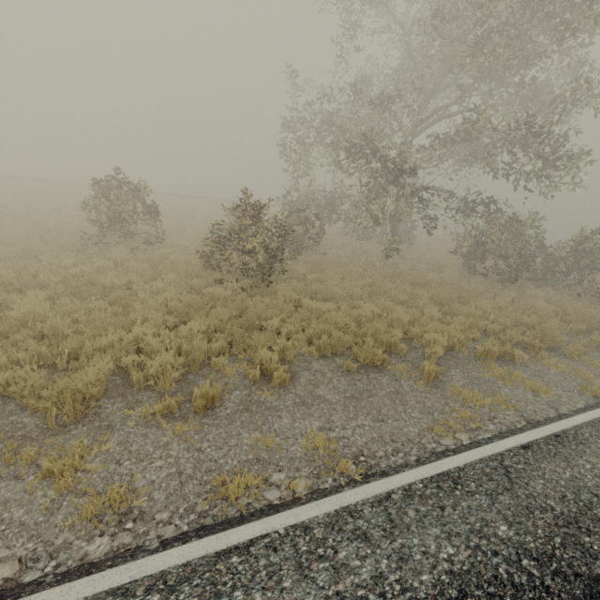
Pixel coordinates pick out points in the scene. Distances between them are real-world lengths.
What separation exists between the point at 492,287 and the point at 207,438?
1497 centimetres

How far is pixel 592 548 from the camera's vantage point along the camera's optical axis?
3346mm

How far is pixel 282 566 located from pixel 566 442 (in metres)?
5.07

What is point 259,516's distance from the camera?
3.35 meters

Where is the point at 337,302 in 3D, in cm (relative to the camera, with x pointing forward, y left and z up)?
(1046, -132, -8)

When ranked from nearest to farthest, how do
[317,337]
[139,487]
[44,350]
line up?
[139,487], [44,350], [317,337]

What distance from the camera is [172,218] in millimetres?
21266

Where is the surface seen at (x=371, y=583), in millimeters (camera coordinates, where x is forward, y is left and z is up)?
(2816, -673, -2662)

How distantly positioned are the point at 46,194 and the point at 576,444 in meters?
33.1

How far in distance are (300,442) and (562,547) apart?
3193 mm

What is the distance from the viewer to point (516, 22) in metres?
8.84

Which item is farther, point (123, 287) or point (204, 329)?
point (123, 287)

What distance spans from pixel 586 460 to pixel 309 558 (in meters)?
4.63

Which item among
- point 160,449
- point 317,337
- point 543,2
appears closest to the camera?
point 160,449

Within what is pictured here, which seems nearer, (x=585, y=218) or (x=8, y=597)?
(x=8, y=597)

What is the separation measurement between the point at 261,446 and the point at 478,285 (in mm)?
13767

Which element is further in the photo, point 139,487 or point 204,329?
point 204,329

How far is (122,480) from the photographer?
365cm

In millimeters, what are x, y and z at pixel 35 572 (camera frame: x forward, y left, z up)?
(2734, 2414, -2482)

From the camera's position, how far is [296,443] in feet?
14.7

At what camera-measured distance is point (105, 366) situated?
4.77 meters

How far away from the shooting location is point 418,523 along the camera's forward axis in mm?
3414
